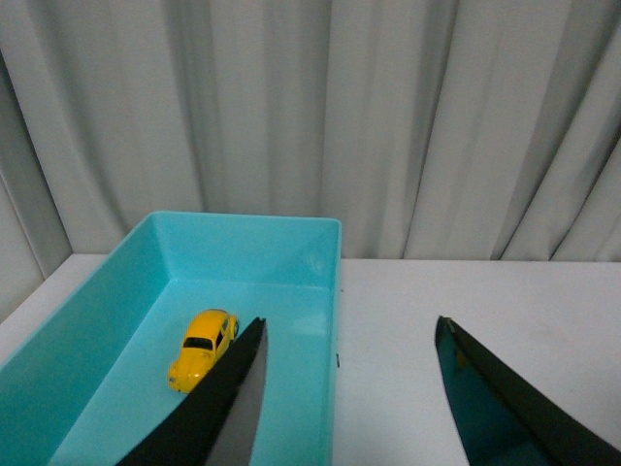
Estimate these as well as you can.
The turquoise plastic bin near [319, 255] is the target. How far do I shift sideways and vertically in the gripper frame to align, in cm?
0.4 cm to the right and 19.4 cm down
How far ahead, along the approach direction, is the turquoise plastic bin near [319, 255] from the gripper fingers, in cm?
33.6 cm
